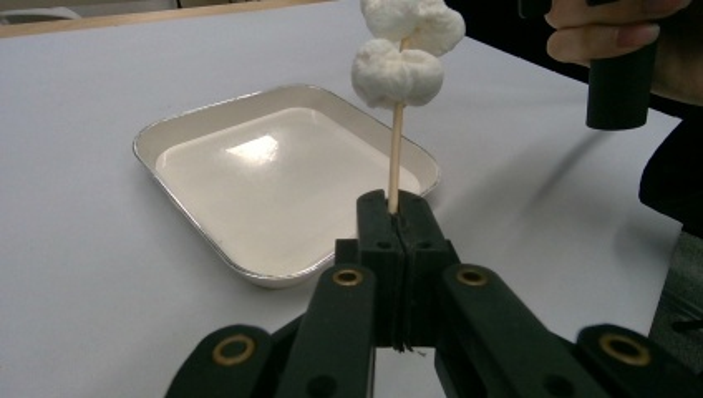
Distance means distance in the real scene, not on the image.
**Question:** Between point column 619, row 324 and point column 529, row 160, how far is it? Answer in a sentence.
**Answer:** A string stretched from point column 529, row 160 to point column 619, row 324 would measure 14.6 centimeters.

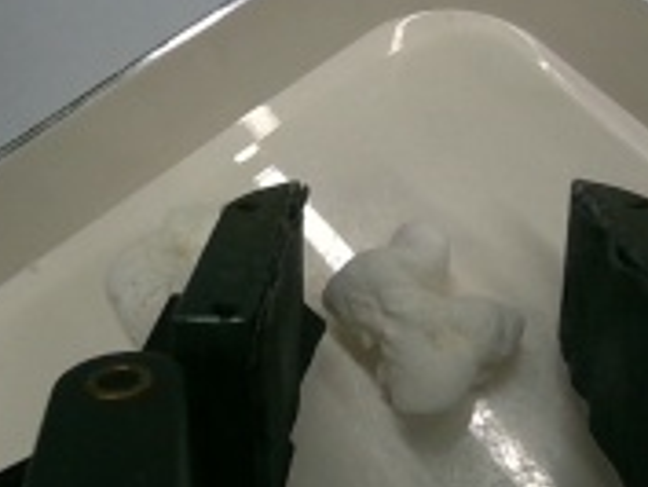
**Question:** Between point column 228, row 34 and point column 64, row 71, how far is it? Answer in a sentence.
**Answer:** A string stretched from point column 64, row 71 to point column 228, row 34 would measure 4.1 centimeters.

